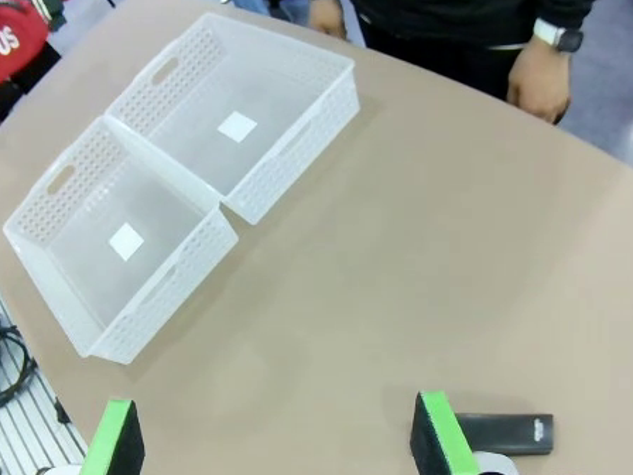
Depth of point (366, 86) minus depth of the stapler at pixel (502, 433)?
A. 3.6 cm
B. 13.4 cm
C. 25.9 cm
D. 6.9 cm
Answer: C
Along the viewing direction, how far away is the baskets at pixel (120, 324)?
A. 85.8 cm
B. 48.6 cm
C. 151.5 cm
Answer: B
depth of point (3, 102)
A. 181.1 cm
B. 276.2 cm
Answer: B
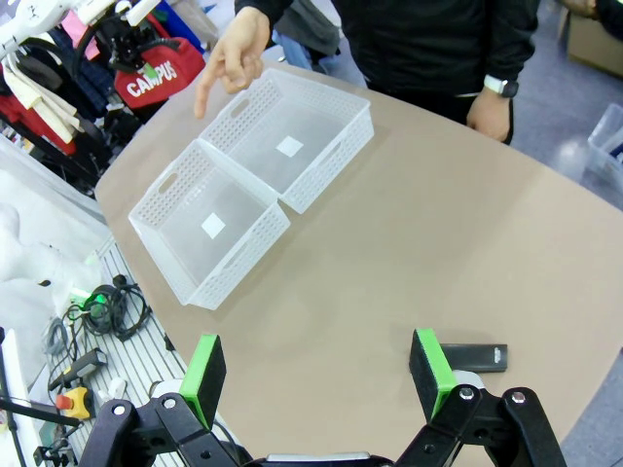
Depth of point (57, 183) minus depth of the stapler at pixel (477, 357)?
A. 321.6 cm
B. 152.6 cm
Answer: B
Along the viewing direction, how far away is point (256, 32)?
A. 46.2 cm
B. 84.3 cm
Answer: A
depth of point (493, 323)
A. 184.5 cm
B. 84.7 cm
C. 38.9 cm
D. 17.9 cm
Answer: C
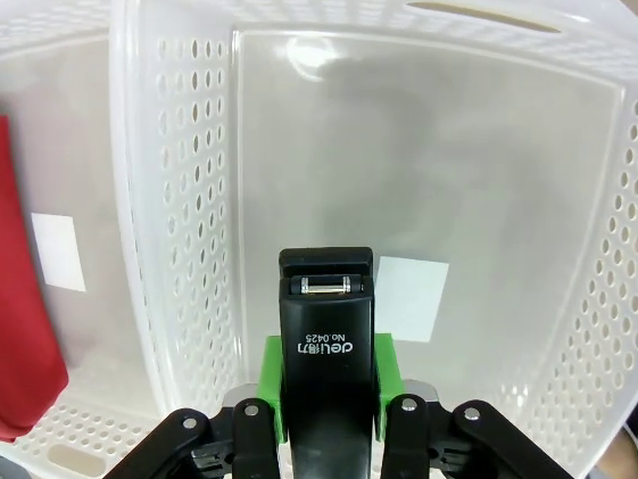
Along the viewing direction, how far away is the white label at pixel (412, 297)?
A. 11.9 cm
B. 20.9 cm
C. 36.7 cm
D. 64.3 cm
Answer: B
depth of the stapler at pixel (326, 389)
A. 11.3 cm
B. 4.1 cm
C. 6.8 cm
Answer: A
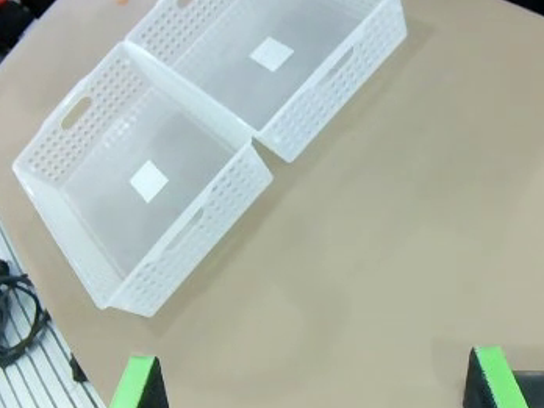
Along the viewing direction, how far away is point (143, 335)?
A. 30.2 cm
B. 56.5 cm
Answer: B
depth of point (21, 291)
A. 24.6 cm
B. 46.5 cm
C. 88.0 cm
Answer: C
